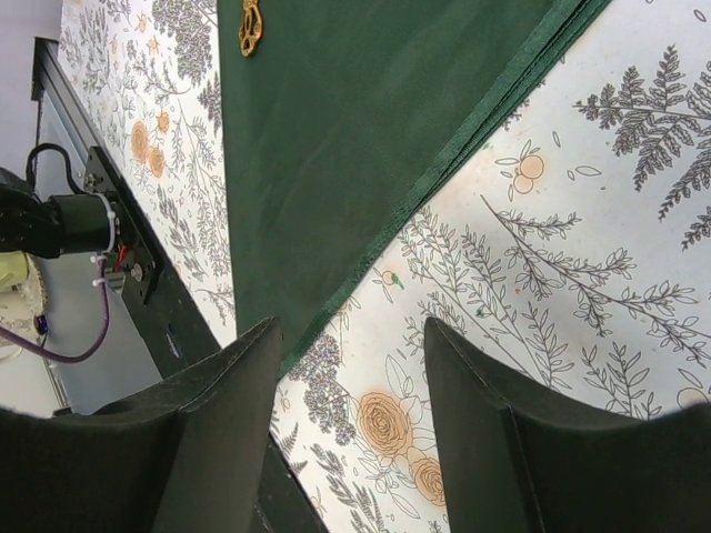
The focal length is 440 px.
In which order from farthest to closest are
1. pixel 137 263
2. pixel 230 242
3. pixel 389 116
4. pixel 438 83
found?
pixel 137 263 > pixel 230 242 > pixel 389 116 > pixel 438 83

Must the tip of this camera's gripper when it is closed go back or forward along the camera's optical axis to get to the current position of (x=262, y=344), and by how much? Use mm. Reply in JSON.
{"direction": "back", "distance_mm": 30}

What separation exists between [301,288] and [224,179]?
0.115 m

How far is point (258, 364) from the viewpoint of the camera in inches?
4.45

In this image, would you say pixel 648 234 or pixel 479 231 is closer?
pixel 648 234

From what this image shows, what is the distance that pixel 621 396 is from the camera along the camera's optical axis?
170mm

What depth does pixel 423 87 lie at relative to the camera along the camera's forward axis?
210mm

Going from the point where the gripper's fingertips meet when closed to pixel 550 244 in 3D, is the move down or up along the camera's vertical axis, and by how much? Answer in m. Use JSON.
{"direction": "up", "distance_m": 0.030}

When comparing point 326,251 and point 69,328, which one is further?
point 69,328

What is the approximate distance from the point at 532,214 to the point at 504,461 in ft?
0.452

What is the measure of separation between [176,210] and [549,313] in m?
0.332

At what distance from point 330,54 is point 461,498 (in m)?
0.232

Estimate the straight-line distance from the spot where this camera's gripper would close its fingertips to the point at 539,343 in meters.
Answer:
0.092

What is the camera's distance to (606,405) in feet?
0.574

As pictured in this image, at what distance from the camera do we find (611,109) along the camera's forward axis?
0.160m

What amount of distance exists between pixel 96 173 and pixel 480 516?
0.557 m

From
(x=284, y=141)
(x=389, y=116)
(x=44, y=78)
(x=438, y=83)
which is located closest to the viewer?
(x=438, y=83)

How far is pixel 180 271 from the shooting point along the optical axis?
0.405 m

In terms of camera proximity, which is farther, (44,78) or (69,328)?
(69,328)

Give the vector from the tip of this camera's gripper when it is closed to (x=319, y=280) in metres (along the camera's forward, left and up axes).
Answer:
(0.127, 0.022, 0.013)

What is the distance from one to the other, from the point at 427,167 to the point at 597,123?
2.98 inches

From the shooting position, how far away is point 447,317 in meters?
0.220

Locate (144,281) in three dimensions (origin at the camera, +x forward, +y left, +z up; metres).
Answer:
(0.451, 0.219, -0.010)

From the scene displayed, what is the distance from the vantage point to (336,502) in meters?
0.298

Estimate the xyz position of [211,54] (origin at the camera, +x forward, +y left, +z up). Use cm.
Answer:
(32.7, 10.9, 16.3)

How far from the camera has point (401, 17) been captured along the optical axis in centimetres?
21.3

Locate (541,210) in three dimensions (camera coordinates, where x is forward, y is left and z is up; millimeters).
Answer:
(182, -78, 26)
